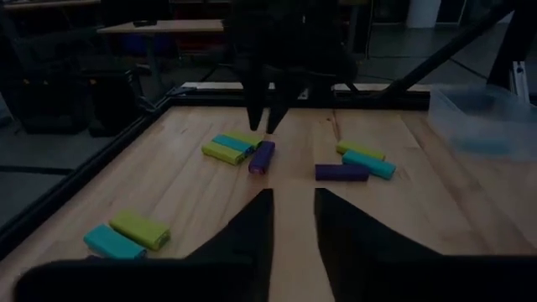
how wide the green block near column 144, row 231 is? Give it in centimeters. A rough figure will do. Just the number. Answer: 3
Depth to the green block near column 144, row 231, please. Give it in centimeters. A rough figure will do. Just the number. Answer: 31
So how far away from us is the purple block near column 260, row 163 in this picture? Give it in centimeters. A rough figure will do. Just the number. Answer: 42
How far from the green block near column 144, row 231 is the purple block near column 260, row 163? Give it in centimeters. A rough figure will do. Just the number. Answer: 18
